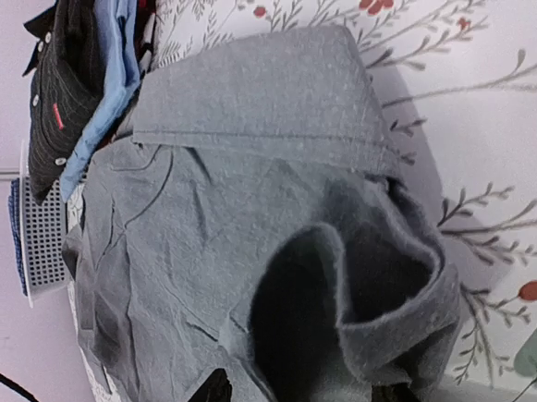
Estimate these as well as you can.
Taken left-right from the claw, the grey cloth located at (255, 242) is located 0.018 m left.
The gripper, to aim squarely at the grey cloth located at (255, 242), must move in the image up.
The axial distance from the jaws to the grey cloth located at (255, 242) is 0.048 m.
